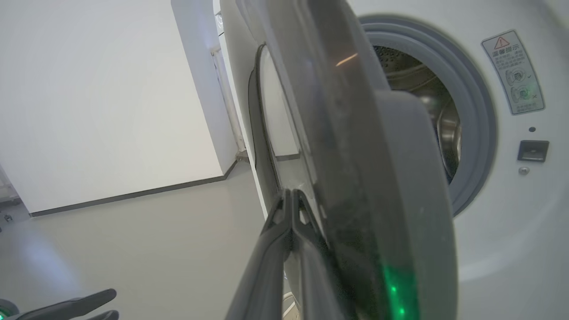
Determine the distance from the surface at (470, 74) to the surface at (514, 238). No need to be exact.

Taking depth into account, the surface at (470, 74) and the surface at (514, 238) are 0.18 m apart.

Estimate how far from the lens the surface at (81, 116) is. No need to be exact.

The distance between the lens and the surface at (81, 116) is 1.34 m.

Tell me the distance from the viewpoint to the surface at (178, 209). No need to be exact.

The camera depth at the surface at (178, 209) is 1.23 m.

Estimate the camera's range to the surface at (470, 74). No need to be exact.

Seen from the camera, the surface at (470, 74) lies at a depth of 0.20 m.

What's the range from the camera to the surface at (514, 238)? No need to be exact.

The image puts the surface at (514, 238) at a depth of 0.22 m.

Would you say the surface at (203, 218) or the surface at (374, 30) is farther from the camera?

Between the surface at (203, 218) and the surface at (374, 30), the greater distance from the camera belongs to the surface at (203, 218).

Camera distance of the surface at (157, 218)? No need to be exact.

The surface at (157, 218) has a depth from the camera of 1.18 m.

